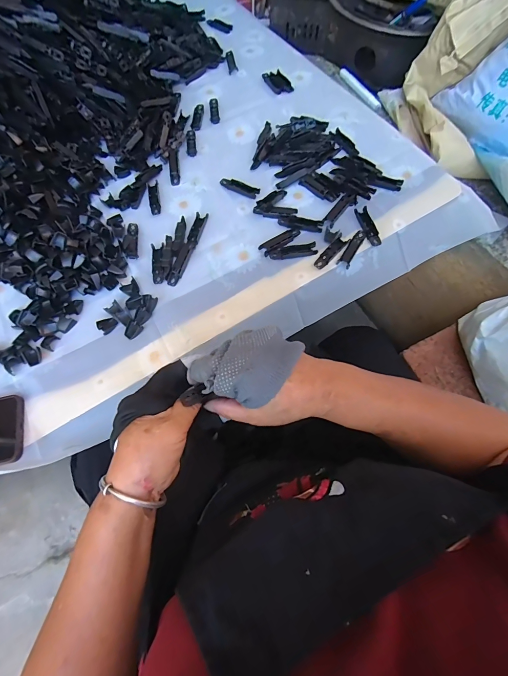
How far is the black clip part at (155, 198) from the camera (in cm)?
52.0
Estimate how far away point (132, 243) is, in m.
0.481
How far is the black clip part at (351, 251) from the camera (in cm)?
47.1
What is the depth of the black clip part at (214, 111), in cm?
60.1
